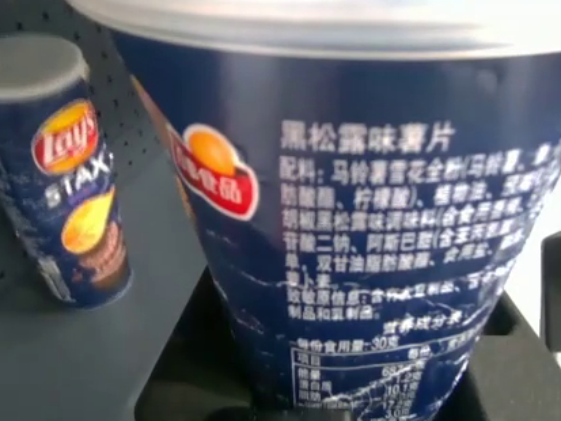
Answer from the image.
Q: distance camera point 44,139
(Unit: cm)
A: 27.3
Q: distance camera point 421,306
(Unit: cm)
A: 5.3
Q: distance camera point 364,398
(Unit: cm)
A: 6.6
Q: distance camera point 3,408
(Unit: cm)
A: 31.5
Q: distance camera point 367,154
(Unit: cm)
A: 4.0
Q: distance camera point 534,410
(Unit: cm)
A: 6.3
